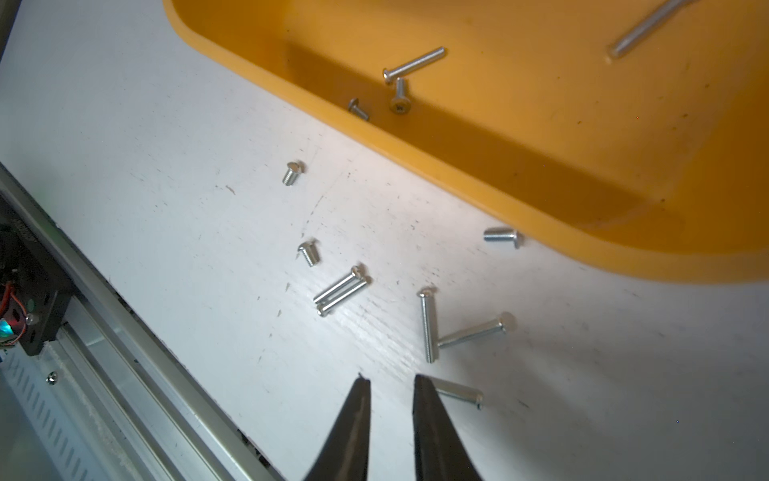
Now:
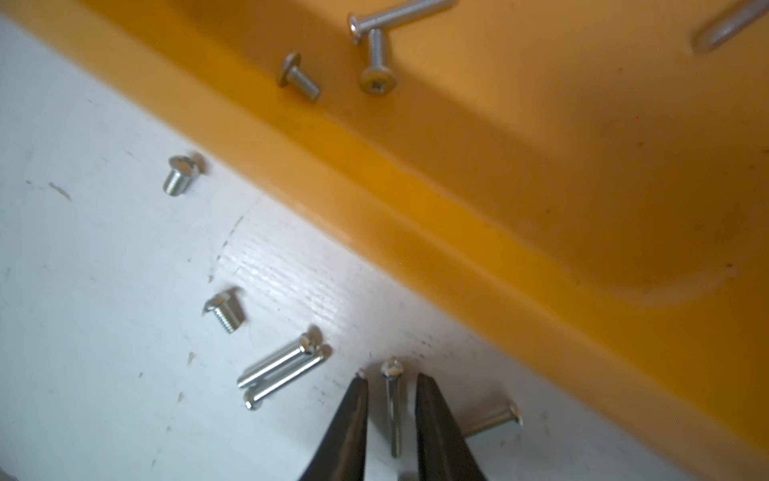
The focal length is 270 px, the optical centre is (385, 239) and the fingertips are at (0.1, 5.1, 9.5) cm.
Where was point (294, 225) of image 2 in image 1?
[352, 199]
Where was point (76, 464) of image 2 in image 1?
[217, 357]
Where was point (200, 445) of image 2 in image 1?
[288, 346]
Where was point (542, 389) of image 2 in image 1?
[522, 307]
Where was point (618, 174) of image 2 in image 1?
[564, 144]
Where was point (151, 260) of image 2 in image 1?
[271, 225]
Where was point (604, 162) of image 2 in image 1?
[553, 138]
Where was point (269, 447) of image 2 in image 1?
[329, 347]
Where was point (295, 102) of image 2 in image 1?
[358, 121]
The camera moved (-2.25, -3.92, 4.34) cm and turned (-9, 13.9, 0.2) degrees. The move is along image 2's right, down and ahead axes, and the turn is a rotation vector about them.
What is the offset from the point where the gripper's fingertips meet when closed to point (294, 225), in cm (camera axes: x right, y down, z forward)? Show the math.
Same point in image 1: (352, 199)
Lens distortion: small
Without the rotation = (352, 199) rotated by (9, -13.9, -0.2) degrees = (279, 150)
Parallax in y = 150 - 225 = -75 px
Pixels from centre = 150 - 239 = -89 px
Depth = (focal length · move down - pixels from centre · move ahead) / parallax = (270 · (-3.92) - (-89) · 4.34) / (-75) = (-1058.4 - (-386.26)) / (-75) = -672.14 / (-75) = 9.0 cm
Right of the camera = (x - centre x) · depth / focal length = (294 - 385) · 9.0 / 270 = -3.0 cm
Down from the camera = (y - centre y) · depth / focal length = (225 - 239) · 9.0 / 270 = -0.5 cm
Offset = (right, down, depth) - fingertips = (-3.0, -0.5, 9.0) - (0.1, 5.1, 9.5) = (-3.1, -5.6, -0.5) cm
Between the fingers? no
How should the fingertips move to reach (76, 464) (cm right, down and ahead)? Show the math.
Same point in image 1: (217, 357)
Lens distortion: small
Without the rotation = (217, 357) rotated by (9, -13.9, -0.2) degrees = (123, 329)
Parallax in y = 329 - 464 = -135 px
Pixels from centre = 329 - 239 = 90 px
Depth = (focal length · move down - pixels from centre · move ahead) / parallax = (270 · (-3.92) - 90 · 4.34) / (-135) = (-1058.4 - 390.6) / (-135) = -1449 / (-135) = 10.7 cm
Right of the camera ≈ -12.3 cm
Down from the camera ≈ 8.3 cm
Offset = (right, down, depth) - fingertips = (-12.3, 8.3, 10.7) - (0.1, 5.1, 9.5) = (-12.4, 3.2, 1.2) cm
Between the fingers? no
